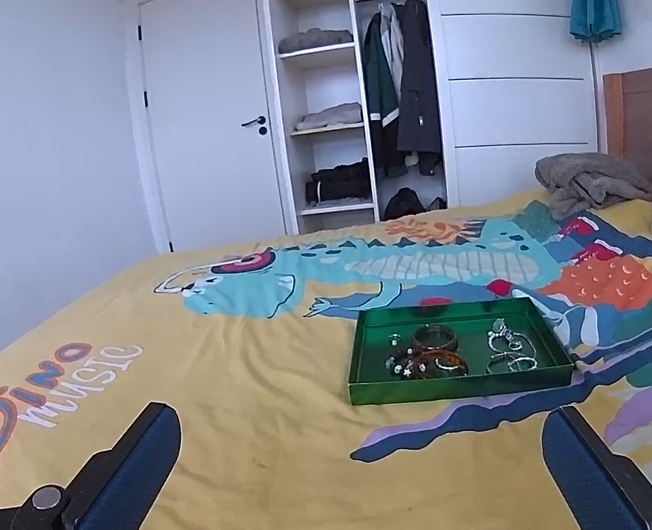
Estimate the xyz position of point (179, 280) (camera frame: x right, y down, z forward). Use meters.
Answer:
(-0.428, 0.042, 1.201)

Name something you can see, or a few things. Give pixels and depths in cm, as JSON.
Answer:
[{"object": "green tray", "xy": [461, 385], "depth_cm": 51.2}, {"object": "yellow bedspread", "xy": [241, 489], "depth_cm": 41.6}]

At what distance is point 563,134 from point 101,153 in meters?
2.475

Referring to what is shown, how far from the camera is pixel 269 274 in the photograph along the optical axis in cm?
110.2

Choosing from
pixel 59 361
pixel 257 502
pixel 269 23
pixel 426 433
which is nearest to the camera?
pixel 257 502

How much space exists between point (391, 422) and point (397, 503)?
0.424 feet

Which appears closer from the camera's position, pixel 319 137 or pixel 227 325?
pixel 227 325

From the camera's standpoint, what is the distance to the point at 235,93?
239.9 centimetres

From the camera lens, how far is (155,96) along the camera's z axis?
248.7 cm

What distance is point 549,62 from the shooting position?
155.3 centimetres

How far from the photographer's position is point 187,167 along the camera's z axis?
2.602 meters

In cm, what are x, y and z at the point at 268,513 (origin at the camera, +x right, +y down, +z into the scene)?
(-6.3, 25.1, 38.3)

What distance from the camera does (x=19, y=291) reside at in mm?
1627

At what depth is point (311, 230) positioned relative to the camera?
7.110ft

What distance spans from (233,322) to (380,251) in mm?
481

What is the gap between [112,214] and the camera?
7.734 feet

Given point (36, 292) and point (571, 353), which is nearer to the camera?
point (571, 353)

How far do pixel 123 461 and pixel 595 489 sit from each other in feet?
0.343
